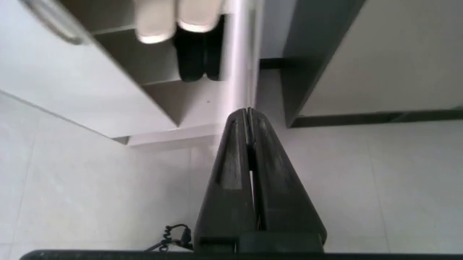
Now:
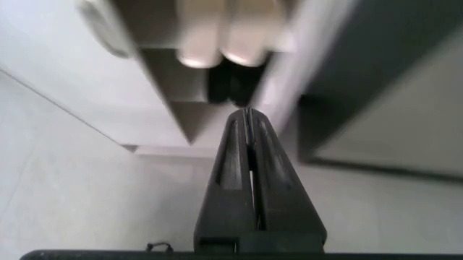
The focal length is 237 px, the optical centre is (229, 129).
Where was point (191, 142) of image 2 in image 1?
[178, 123]
